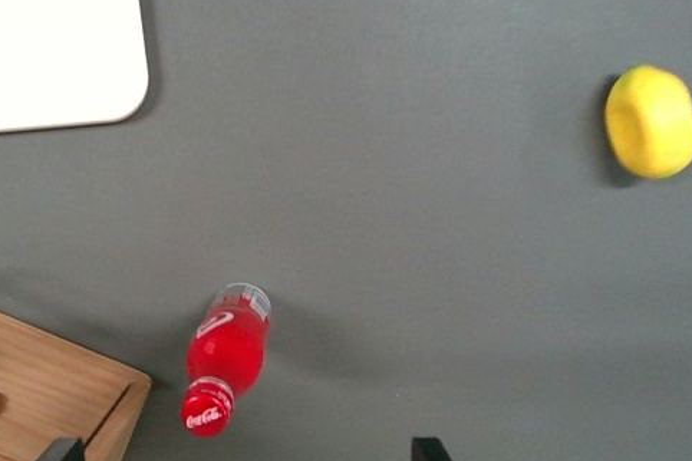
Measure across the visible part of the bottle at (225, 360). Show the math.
Physical size ≈ 4.9 cm
Opposite edges: (191, 343), (257, 376)
Size in pixels = √((257 - 191)² + (376 - 343)²) = 74 px
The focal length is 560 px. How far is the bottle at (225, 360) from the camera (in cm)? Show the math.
Depth = focal length · physical size / size in pixels = 560 · 4.9 / 74 = 37.1 cm
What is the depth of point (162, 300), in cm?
48.9
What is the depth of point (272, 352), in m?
0.500
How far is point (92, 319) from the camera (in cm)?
49.5
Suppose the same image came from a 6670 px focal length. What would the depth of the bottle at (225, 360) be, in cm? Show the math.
Depth = focal length · physical size / size in pixels = 6670 · 4.9 / 74 = 441.7 cm
